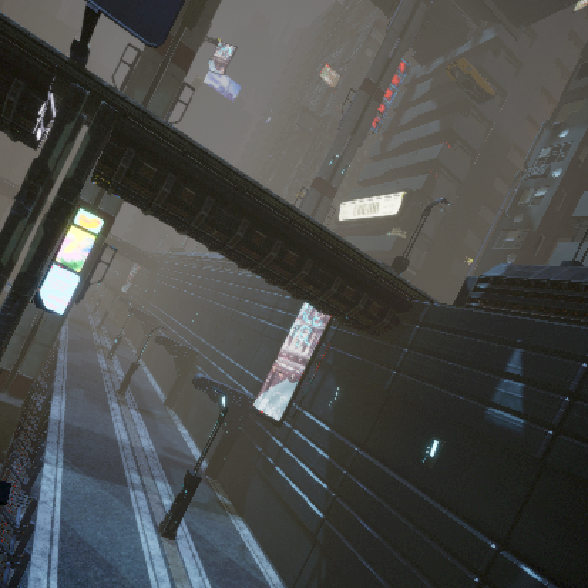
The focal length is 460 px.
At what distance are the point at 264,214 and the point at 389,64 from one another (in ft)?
105

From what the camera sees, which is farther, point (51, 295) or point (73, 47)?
point (51, 295)

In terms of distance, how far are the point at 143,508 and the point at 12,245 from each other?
35.4ft

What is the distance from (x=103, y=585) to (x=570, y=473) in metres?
12.1

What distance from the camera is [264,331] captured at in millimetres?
27733

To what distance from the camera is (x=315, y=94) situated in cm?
7981

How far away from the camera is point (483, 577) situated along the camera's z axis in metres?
11.4

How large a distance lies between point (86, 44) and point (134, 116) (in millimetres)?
2310

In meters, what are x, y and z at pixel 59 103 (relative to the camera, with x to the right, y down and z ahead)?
(-7.99, -6.38, 15.32)

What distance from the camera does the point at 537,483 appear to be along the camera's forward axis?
11.6 m

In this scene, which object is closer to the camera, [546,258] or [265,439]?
[265,439]

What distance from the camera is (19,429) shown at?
15.2 metres

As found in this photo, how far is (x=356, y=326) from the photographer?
18687mm

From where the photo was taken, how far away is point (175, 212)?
1442cm

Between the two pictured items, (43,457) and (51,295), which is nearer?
(51,295)

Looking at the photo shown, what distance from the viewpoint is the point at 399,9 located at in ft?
136

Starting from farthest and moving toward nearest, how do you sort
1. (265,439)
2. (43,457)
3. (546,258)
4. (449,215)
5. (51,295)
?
1. (449,215)
2. (546,258)
3. (265,439)
4. (43,457)
5. (51,295)

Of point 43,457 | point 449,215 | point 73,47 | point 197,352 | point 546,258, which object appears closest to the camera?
point 73,47

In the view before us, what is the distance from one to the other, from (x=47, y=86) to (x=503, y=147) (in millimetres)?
43722

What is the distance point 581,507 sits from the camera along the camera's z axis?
10.6 metres

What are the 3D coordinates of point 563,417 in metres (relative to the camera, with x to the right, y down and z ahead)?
(6.63, 3.15, 11.88)

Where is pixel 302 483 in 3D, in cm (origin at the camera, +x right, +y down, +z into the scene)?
(30, 779, 1808)

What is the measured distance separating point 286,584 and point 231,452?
8820 millimetres
